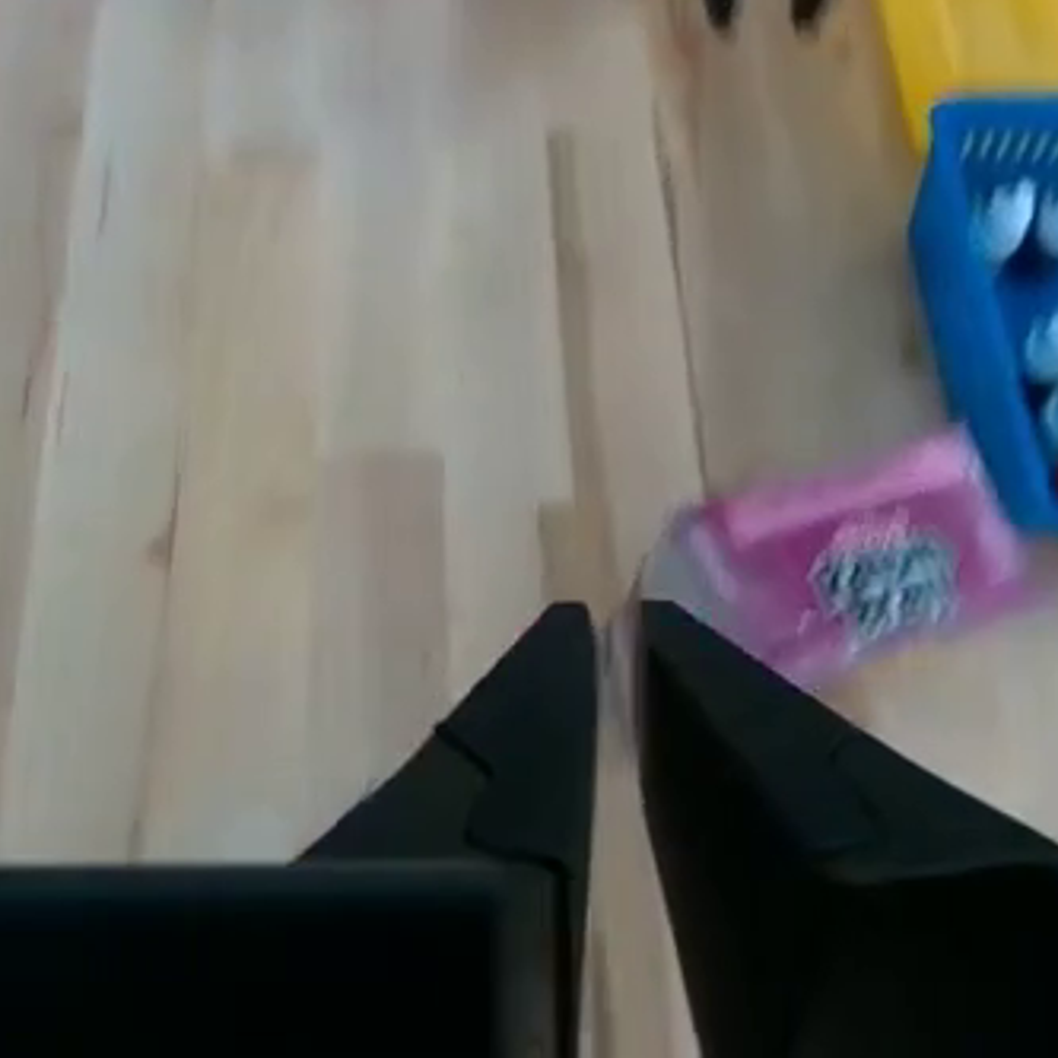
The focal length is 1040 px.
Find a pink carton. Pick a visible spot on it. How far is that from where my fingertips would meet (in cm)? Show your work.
Where the fingertips would meet: at (635, 658), depth ≈ 10.9 cm
Pink carton: at (862, 560), depth ≈ 21.3 cm
Ahead = object depth - fingertip depth = 21.3 - 10.9 = 10.4 cm
Right of the fingertips ≈ 5.7 cm
Down from the fingertips ≈ -0.2 cm
Straight-line distance = √(ahead² + right² + down²) = √(10.4² + 5.7² + (-0.2)²) = 11.9 cm
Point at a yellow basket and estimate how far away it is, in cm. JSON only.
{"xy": [1037, 4], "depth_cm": 44.1}
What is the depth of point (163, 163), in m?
0.389
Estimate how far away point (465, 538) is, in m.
0.341
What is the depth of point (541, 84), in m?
0.413
